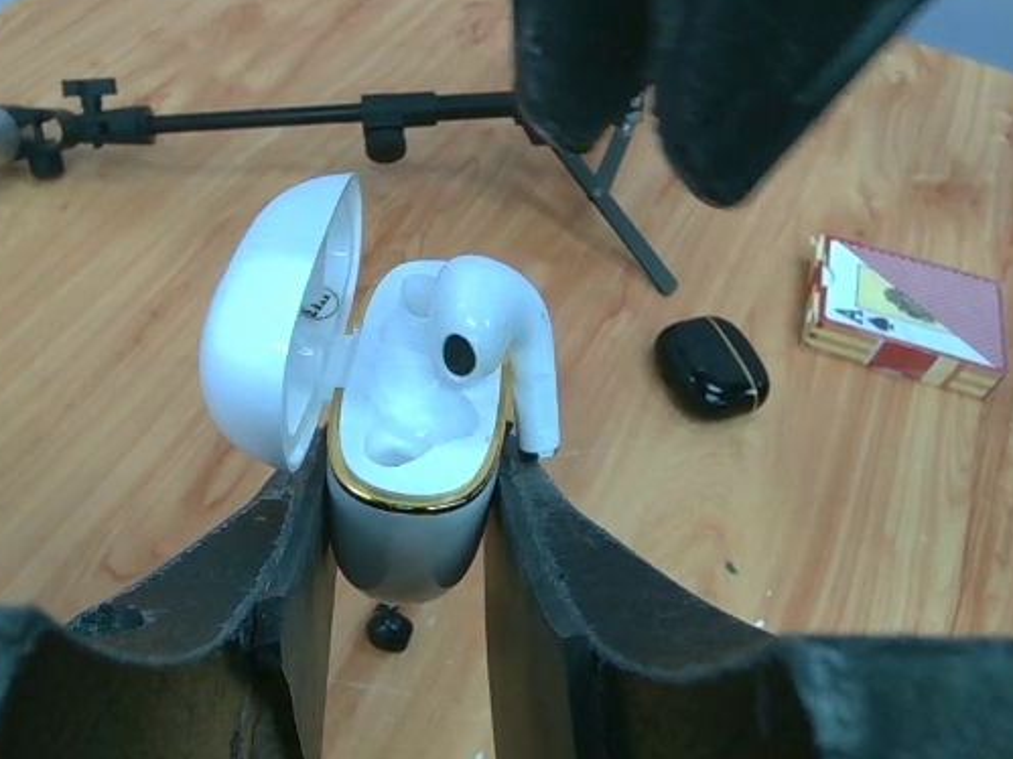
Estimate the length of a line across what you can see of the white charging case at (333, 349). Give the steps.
Physical size: about 4.8 cm
Endpoints: (242, 242), (484, 526)
Size in the image = sqrt((484 - 242)^2 + (526 - 242)^2) = 373 px
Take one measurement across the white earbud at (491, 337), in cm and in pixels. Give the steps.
Physical size: about 3.1 cm
Endpoints: (455, 259), (546, 456)
Size in the image = sqrt((546 - 455)^2 + (456 - 259)^2) = 217 px
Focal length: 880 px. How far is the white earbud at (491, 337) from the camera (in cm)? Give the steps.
Depth = focal length * physical size / size in the image = 880 * 3.1 / 217 = 12.6 cm
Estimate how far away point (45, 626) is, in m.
0.035
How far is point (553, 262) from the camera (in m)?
0.466
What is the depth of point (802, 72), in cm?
7.9
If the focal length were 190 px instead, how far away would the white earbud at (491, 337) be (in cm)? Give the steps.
Depth = focal length * physical size / size in the image = 190 * 3.1 / 217 = 2.7 cm
